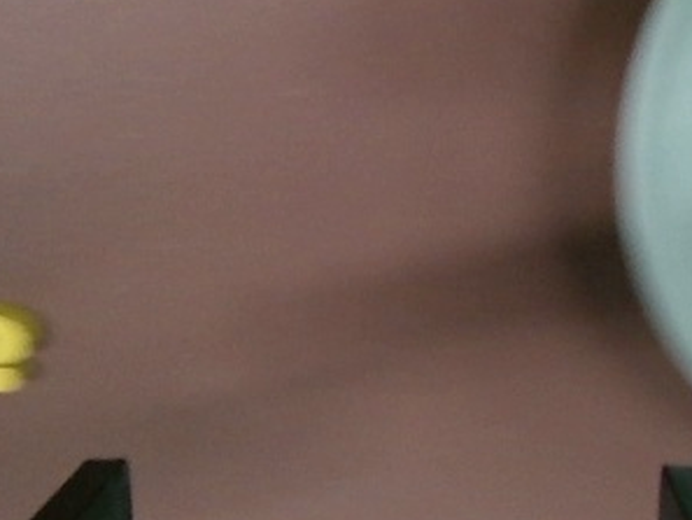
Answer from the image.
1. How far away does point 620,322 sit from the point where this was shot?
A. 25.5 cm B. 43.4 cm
A.
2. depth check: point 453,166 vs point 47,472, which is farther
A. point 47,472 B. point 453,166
A.
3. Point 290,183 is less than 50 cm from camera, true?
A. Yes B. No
A.
